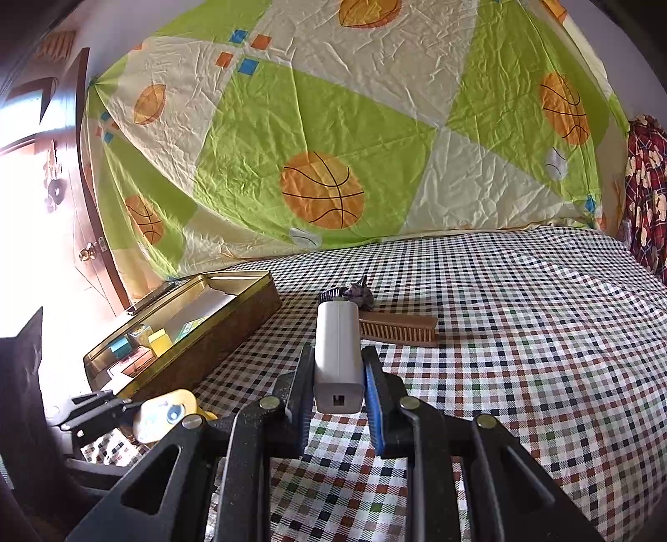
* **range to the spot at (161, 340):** 10.9 inches
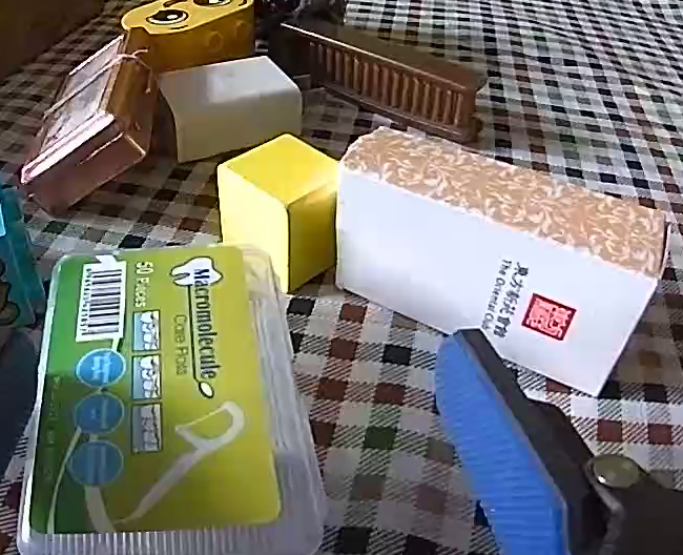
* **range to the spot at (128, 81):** 7.4 inches
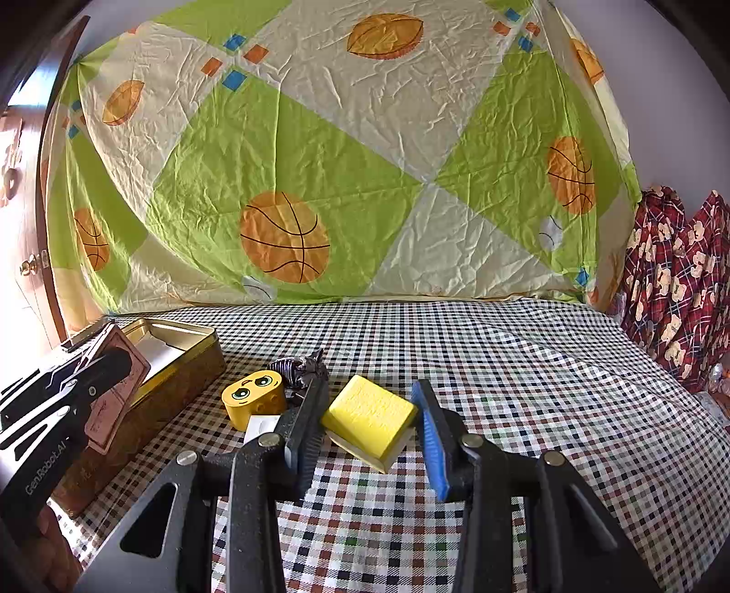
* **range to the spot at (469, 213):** 16.7 inches
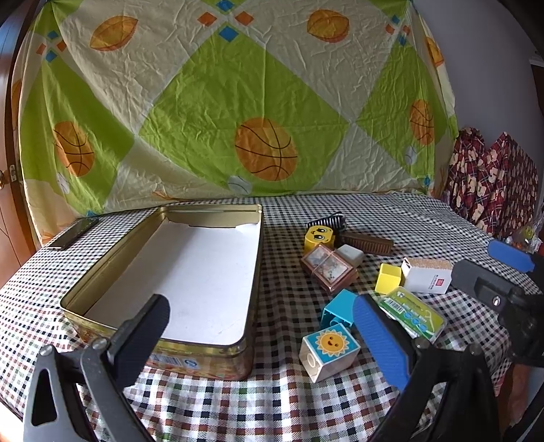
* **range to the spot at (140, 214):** 19.4 inches
